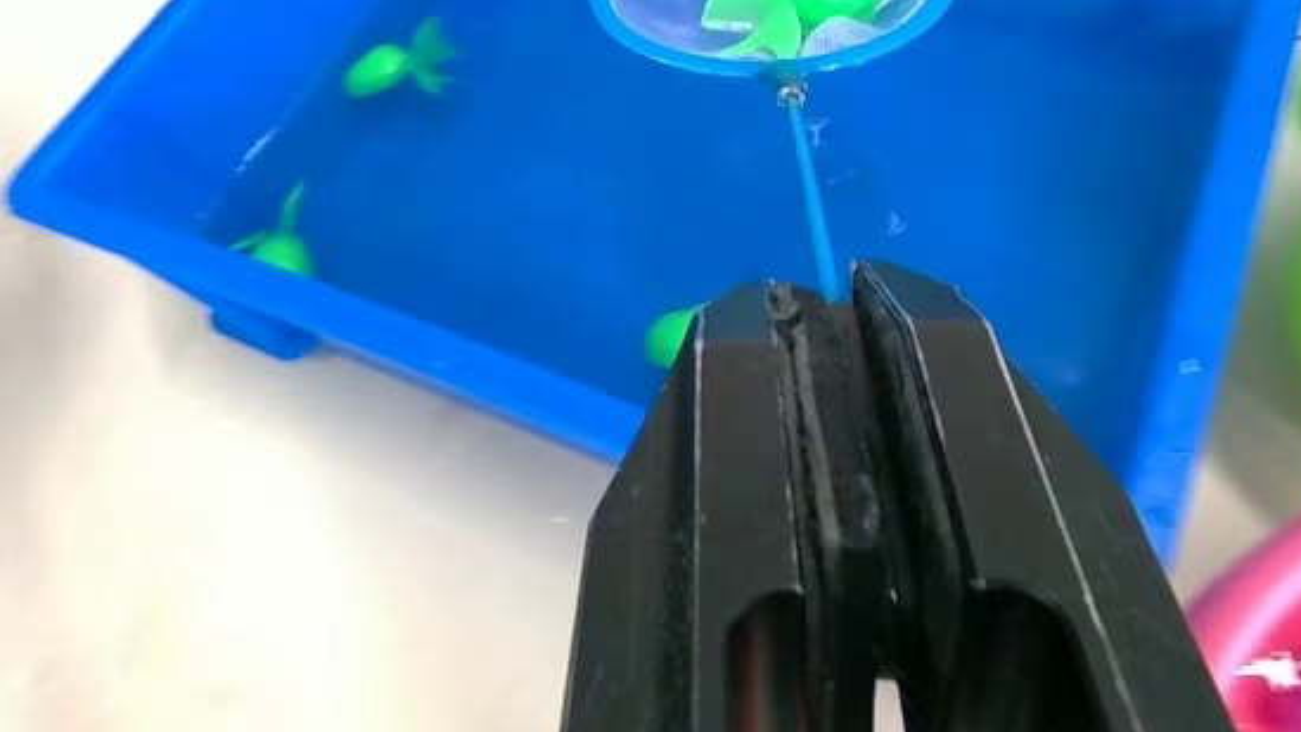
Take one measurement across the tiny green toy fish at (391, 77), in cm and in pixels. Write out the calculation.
Actual size ≈ 3.7 cm
Edge pixels: (355, 97), (452, 47)
Size in the image = √((452 − 355)² + (97 − 47)²) = 109 px
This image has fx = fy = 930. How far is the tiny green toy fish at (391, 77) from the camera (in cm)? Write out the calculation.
Depth = focal length × actual size / size in the image = 930 × 3.7 / 109 = 31.6 cm
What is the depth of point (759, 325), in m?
0.076
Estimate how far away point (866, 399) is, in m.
0.073
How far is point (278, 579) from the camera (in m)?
0.251
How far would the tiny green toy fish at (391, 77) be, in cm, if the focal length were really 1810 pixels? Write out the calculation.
Depth = focal length × actual size / size in the image = 1810 × 3.7 / 109 = 61.4 cm
